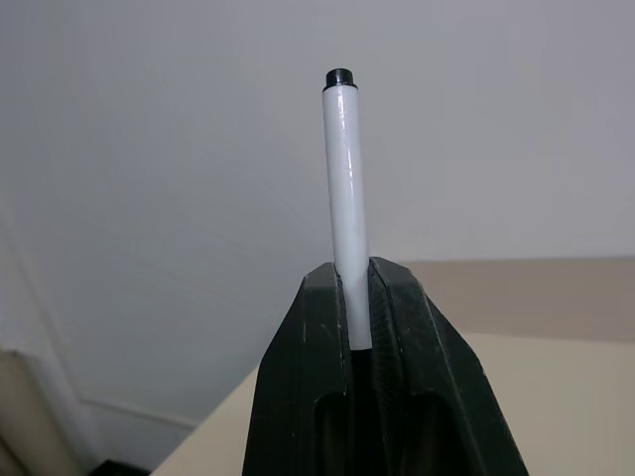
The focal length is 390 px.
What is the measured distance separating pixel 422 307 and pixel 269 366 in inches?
1.14

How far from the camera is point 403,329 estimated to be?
6.6 cm

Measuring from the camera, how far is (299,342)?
2.59 inches

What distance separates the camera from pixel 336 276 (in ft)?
0.289

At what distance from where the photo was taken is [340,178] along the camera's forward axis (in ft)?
0.308

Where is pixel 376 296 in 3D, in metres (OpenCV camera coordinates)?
(0.012, 0.011, 0.080)

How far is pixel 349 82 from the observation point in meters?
0.098

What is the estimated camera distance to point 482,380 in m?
0.060

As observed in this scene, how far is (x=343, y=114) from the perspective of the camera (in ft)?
0.314

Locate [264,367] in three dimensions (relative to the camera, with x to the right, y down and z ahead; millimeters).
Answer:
(-9, 21, 63)

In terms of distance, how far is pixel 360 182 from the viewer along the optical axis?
0.095 meters

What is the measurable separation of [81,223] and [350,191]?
89.9 centimetres

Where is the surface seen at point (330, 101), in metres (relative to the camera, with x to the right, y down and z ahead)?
(0.003, -0.034, 0.097)

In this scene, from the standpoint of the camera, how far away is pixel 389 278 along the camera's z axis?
0.261 feet
